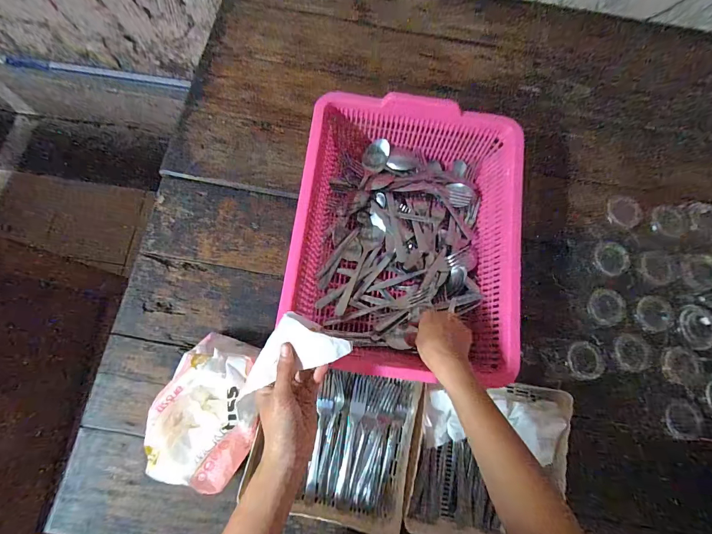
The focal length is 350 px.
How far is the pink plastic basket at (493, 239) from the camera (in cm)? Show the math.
Edges: (398, 92), (398, 378)
Physical size ≈ 43.1 cm
Size in pixels = 378 − 92 = 286 px
Depth = focal length × physical size / size in pixels = 350 × 43.1 / 286 = 52.7 cm
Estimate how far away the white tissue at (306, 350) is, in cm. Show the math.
Edges: (239, 391), (352, 345)
Physical size ≈ 12.5 cm
Size in pixels = √((352 − 239)² + (391 − 345)²) = 122 px
Depth = focal length × physical size / size in pixels = 350 × 12.5 / 122 = 35.9 cm
